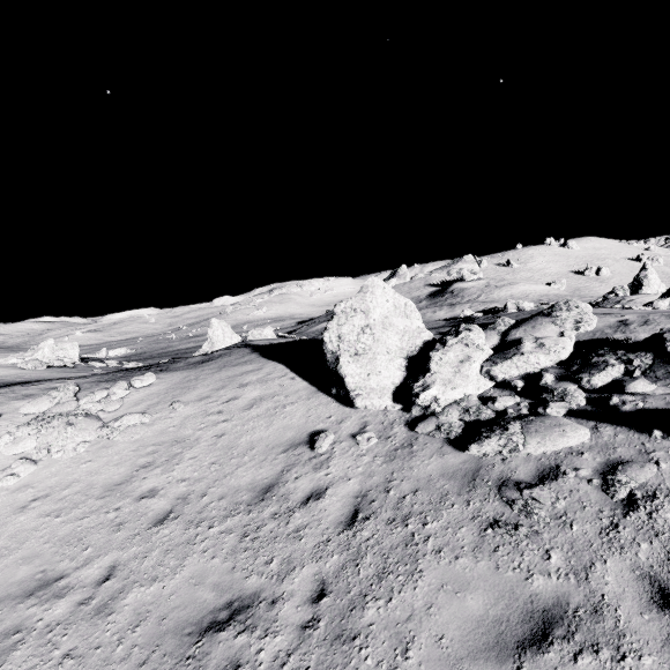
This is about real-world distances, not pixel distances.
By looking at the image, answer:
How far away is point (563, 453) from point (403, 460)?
2822 mm

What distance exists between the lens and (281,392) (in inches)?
471

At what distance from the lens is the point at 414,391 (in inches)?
352

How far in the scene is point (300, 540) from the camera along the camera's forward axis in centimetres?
629

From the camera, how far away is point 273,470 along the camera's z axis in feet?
27.2

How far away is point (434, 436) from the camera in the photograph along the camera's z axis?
7.93m

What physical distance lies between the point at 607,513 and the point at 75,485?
11.3 metres

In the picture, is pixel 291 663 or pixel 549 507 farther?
pixel 549 507

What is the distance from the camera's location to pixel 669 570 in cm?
429

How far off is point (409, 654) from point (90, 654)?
4686 millimetres

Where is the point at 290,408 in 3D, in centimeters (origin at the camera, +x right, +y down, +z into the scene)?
(-132, 220, 1079)

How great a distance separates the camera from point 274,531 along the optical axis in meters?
6.60

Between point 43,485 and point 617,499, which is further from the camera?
point 43,485

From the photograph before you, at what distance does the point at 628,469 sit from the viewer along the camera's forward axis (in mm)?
5637

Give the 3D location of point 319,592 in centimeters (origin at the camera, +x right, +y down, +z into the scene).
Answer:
(-24, 381, 531)

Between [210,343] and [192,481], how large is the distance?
26.5m

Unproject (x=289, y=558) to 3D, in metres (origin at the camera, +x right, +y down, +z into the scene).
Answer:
(-0.76, 3.73, 5.98)

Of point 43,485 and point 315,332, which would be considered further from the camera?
point 315,332

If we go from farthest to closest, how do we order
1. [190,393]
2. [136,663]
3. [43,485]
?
[190,393], [43,485], [136,663]

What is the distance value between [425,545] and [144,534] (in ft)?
18.3

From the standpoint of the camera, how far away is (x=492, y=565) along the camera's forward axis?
16.2ft

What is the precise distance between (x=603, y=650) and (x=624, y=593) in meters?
0.75

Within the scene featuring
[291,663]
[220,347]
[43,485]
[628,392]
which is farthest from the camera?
[220,347]
